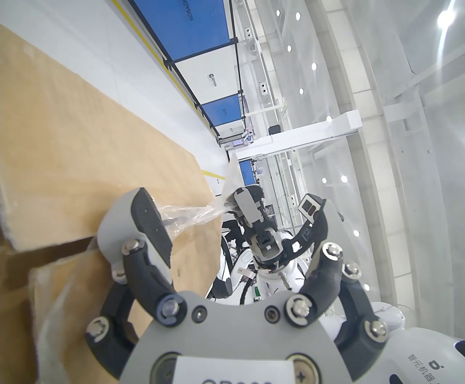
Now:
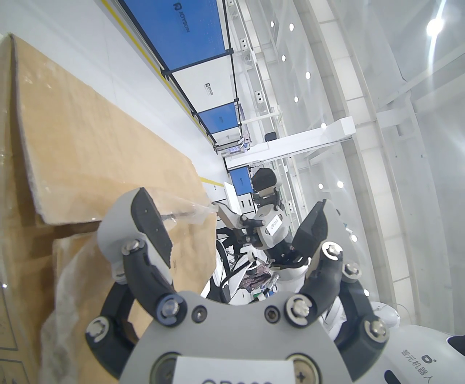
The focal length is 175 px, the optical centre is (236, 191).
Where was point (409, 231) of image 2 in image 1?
[413, 227]
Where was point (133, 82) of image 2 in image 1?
[135, 73]
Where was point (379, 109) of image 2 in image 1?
[386, 103]
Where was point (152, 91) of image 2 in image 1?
[155, 82]
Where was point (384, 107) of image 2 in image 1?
[391, 101]
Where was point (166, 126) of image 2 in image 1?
[169, 118]
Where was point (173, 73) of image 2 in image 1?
[176, 64]
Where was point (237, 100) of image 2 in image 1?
[240, 92]
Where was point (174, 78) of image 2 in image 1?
[177, 68]
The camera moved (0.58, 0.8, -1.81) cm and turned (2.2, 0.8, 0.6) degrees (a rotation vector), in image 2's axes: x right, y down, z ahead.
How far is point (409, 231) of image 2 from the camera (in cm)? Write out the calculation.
Match in image 1: (413, 227)
Lens distortion: too large to triangulate
Depth ≈ 433.3 cm
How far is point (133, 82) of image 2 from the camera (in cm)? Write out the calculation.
Match in image 1: (135, 73)
Lens distortion: too large to triangulate
Depth ≈ 167.2 cm
